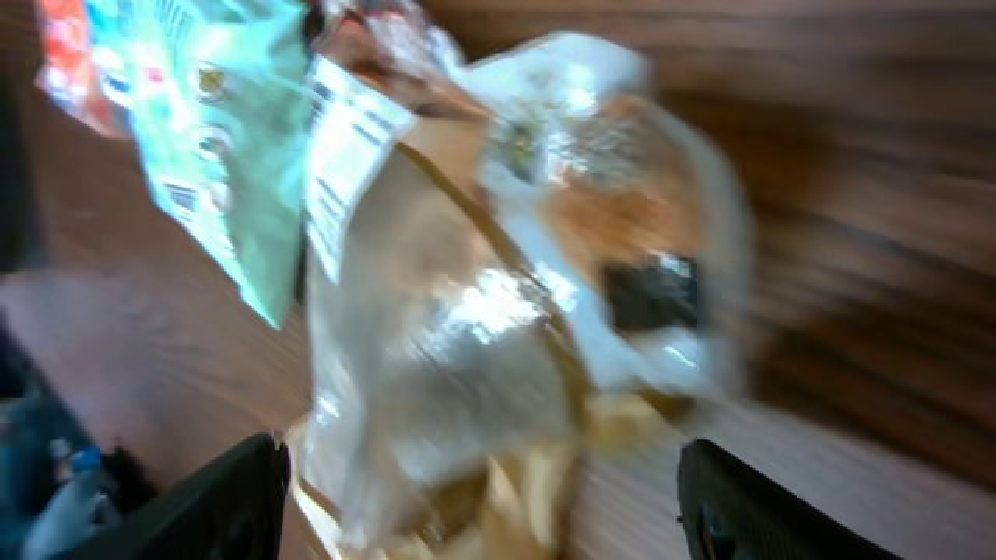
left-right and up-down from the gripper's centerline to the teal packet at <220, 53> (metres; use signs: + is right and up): (-0.08, 0.07)
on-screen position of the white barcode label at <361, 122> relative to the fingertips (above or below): above
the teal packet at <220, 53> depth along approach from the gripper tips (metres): 0.08
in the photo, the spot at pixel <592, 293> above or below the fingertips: above
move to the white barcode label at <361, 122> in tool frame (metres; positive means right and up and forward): (-0.03, 0.06, 0.05)
